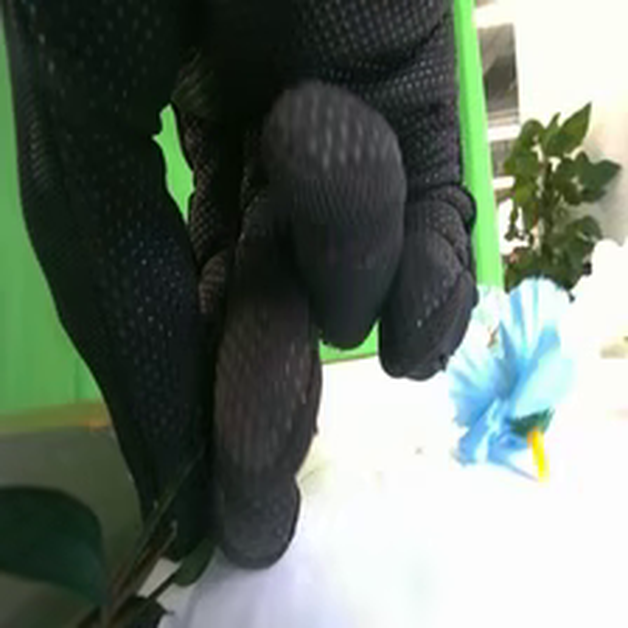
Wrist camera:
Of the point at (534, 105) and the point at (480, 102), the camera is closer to the point at (480, 102).
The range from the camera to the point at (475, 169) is 1.23 m.
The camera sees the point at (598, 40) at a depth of 2.39 m.
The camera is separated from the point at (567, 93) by 2.64 m.
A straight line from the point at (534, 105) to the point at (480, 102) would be 2.36 m long.
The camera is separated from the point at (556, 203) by 2.52 m.
